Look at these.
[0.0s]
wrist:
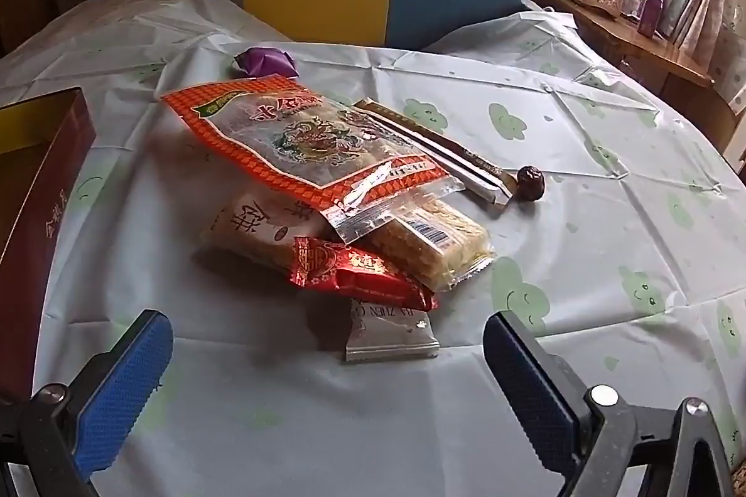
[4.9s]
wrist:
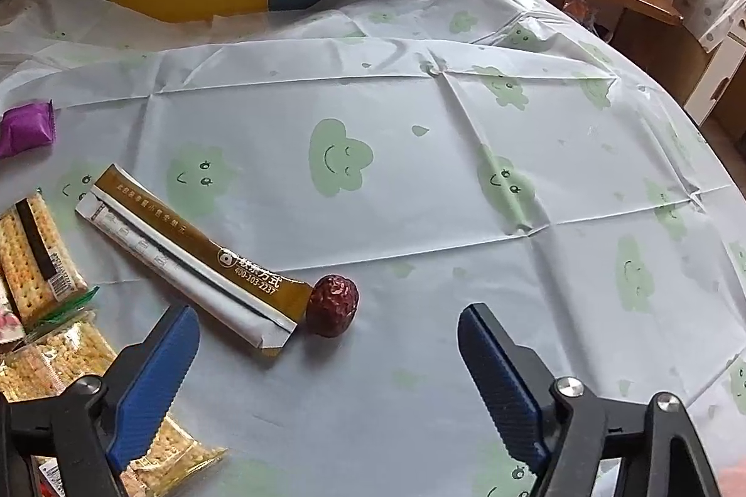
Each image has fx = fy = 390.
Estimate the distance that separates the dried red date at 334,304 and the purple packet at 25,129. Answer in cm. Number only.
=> 28.0
